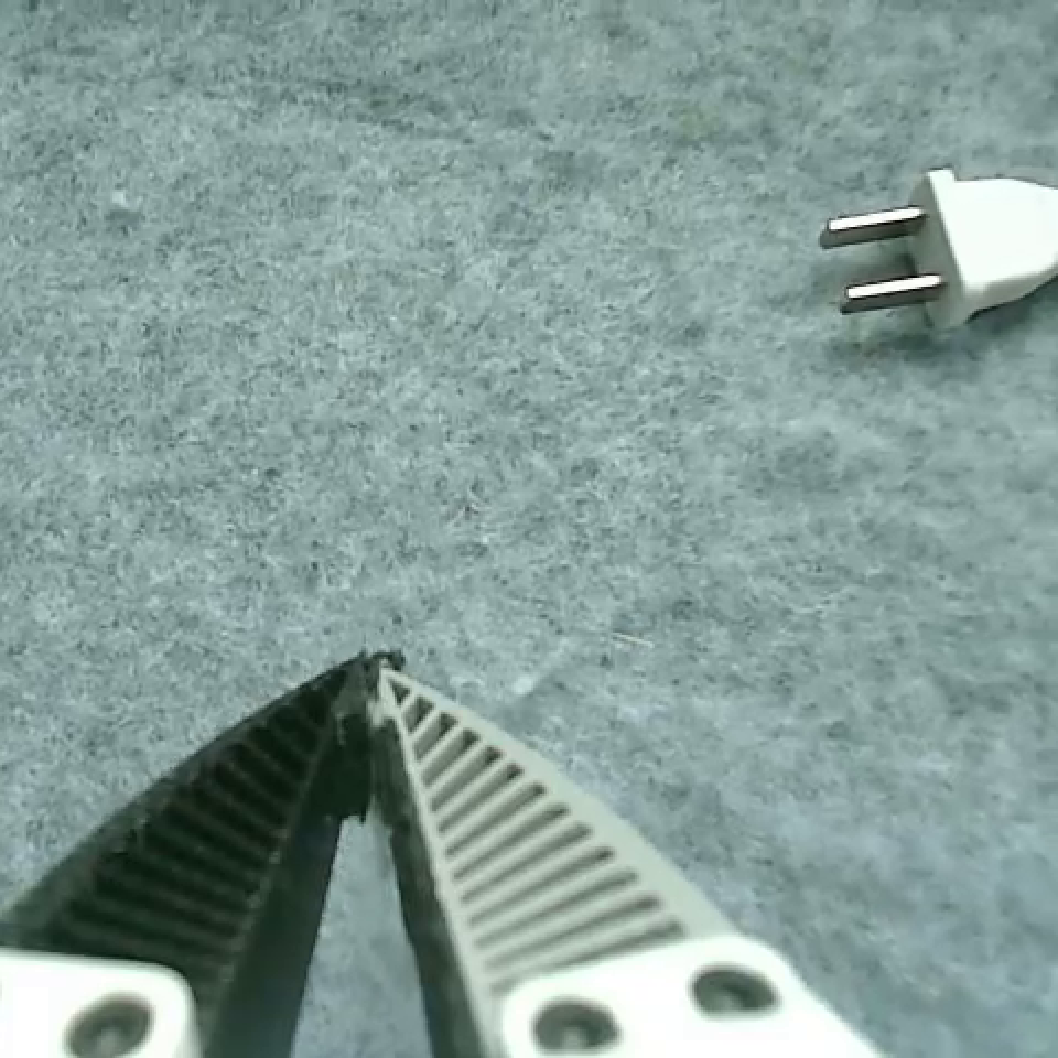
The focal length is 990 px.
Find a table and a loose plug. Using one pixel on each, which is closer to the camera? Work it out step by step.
Table: at (360, 397), depth ~ 18.4 cm
Loose plug: at (975, 228), depth ~ 15.3 cm
Comparison: 15.3 < 18.4
Answer: loose plug
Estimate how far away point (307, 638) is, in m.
0.175
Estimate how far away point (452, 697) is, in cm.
16.7
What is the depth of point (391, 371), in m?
0.184
